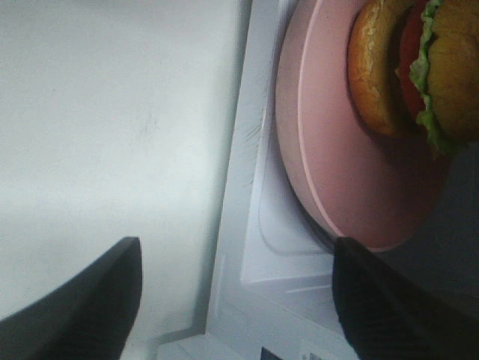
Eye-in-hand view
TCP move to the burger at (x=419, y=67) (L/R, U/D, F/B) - 113 mm right, 45 mm up, 133 mm forward.
